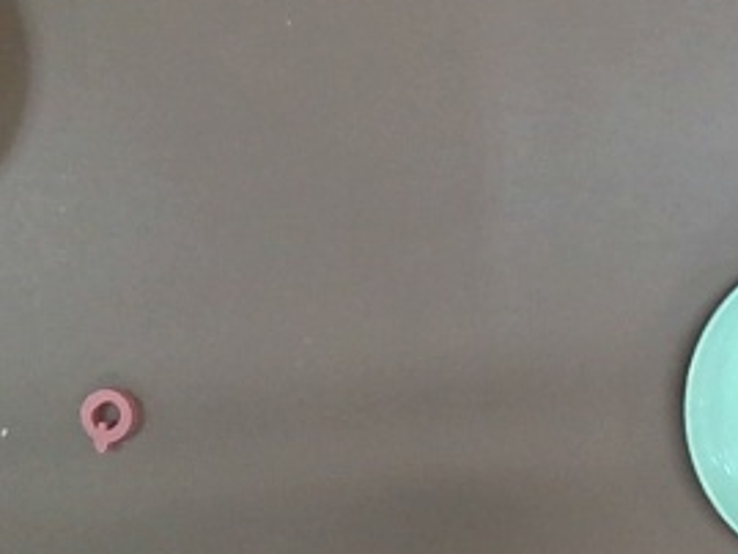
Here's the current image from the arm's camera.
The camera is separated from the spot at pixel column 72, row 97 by 70.5 cm.
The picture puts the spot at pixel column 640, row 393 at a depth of 62.5 cm.
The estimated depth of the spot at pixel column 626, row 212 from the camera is 62.4 cm.
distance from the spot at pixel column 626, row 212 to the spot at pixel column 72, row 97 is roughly 35.4 cm
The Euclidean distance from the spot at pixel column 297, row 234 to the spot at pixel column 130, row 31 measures 16.6 cm.
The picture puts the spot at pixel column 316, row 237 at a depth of 67.0 cm.
